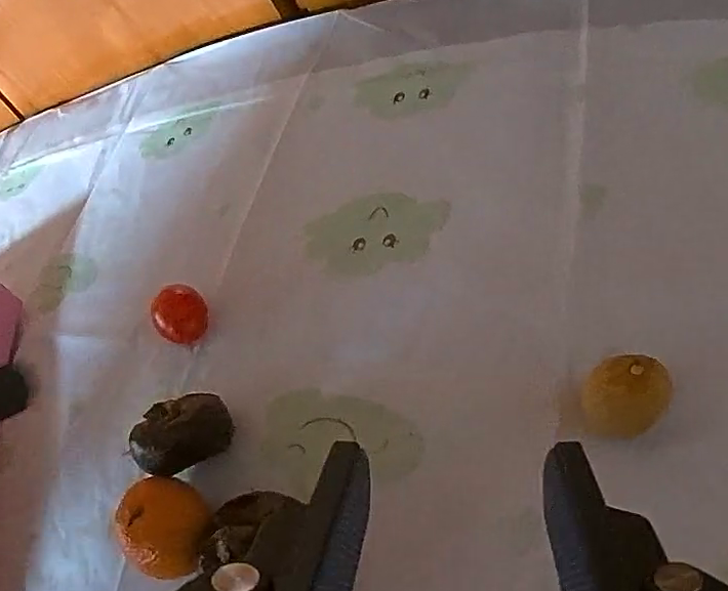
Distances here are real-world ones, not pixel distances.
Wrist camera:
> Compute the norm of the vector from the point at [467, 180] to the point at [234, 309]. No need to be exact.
It's about 12 cm.
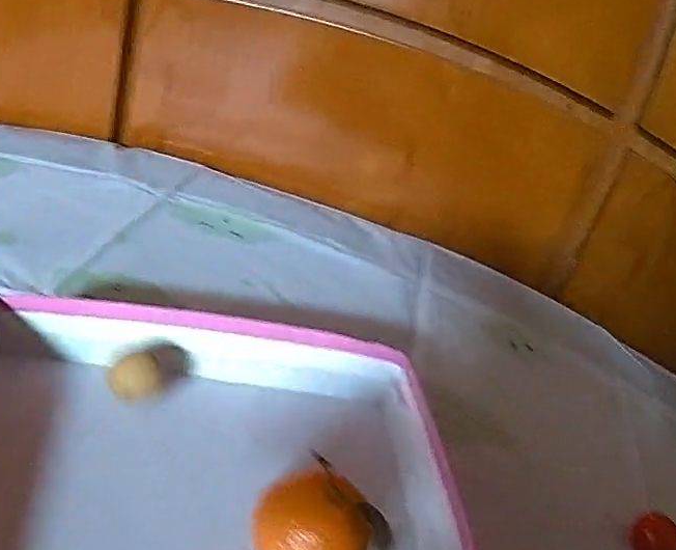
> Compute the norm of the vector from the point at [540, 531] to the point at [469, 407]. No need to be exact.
It's about 8 cm.
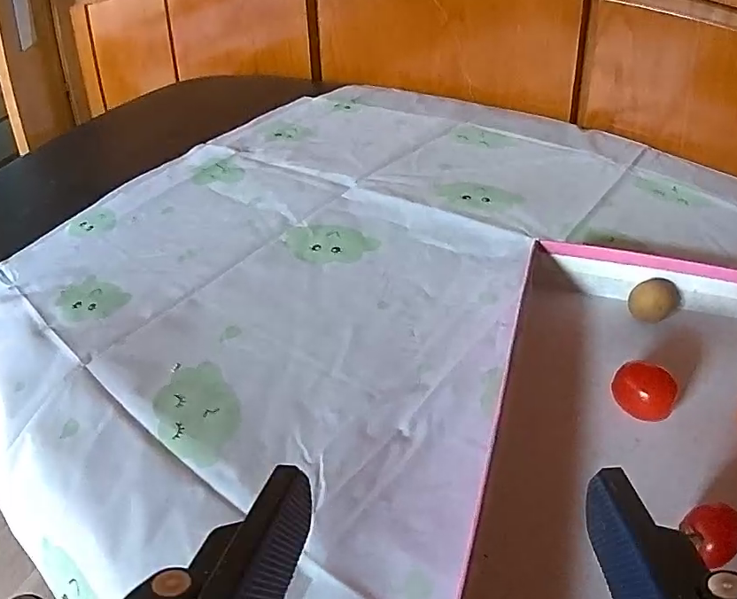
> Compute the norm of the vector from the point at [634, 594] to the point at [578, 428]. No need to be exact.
It's about 15 cm.
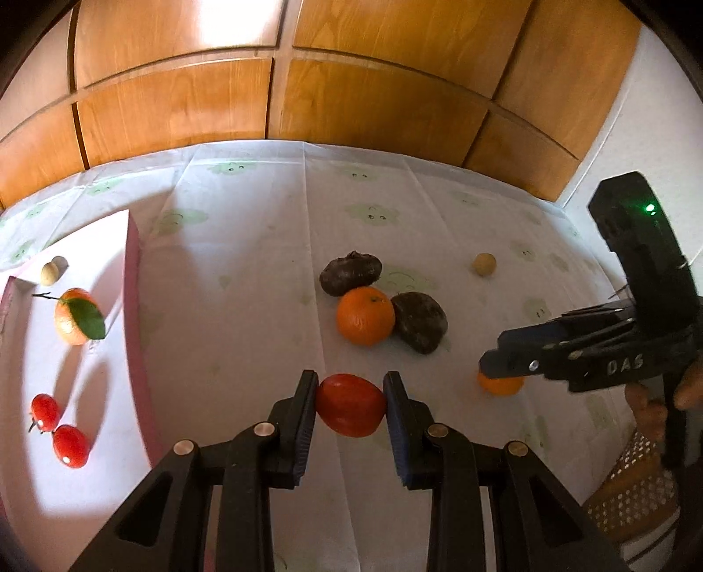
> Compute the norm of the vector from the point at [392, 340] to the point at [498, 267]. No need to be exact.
It's about 19 cm.
